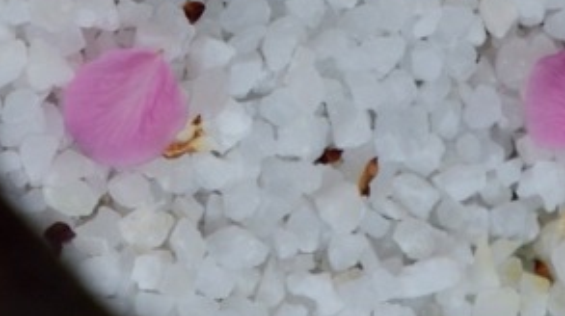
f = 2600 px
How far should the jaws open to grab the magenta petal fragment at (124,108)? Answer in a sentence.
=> The magenta petal fragment at (124,108) measures 13 mm across.
